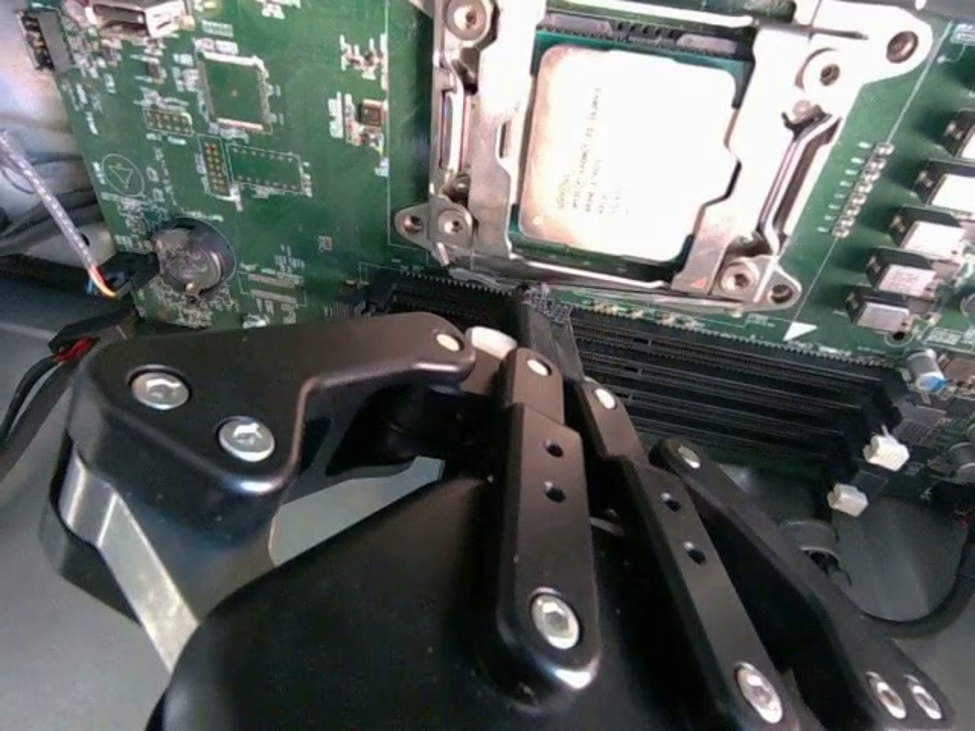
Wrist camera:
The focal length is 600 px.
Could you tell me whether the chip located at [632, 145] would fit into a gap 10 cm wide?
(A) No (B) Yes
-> B
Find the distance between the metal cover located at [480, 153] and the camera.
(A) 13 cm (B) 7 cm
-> A
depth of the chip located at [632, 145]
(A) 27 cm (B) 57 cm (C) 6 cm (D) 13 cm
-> D
